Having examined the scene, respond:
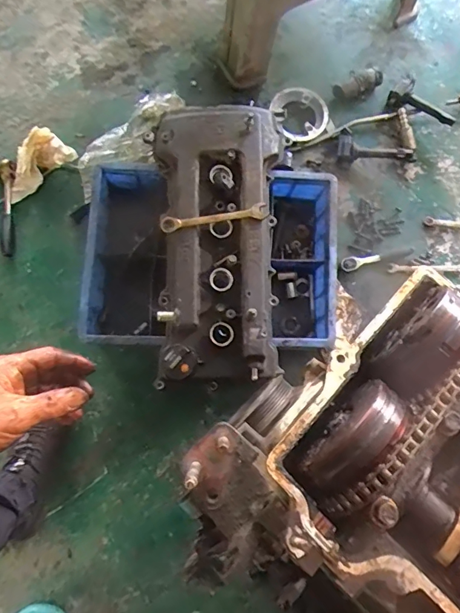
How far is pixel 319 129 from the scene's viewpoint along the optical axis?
923mm

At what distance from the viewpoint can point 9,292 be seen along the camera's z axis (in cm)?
84.8

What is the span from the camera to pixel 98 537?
2.624 ft

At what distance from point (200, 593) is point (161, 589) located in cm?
6.8

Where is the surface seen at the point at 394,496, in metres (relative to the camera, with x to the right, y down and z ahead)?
(0.102, 0.119, 0.283)

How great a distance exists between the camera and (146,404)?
834 mm

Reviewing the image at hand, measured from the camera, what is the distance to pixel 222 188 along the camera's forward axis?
0.741 meters

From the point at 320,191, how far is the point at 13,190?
58.0cm

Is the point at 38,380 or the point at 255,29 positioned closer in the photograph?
the point at 38,380

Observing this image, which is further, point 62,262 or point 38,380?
point 62,262

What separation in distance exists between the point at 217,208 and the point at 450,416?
540 millimetres

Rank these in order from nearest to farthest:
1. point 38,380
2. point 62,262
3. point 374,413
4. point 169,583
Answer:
point 374,413
point 38,380
point 169,583
point 62,262

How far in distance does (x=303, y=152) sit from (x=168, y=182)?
322mm

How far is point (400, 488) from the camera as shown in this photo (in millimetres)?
286

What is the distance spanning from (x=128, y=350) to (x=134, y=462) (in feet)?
0.667

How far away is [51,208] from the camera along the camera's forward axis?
2.968ft

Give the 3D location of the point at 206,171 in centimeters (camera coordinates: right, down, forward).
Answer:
(-3.8, -21.9, 73.6)

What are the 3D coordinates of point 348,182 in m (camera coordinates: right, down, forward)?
(0.239, -0.250, 0.917)

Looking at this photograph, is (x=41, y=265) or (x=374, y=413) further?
(x=41, y=265)

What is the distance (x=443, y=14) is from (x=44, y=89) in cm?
86.5

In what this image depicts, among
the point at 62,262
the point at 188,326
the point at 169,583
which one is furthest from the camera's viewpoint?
the point at 62,262

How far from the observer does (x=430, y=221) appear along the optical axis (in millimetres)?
904

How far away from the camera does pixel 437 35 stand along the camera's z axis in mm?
980
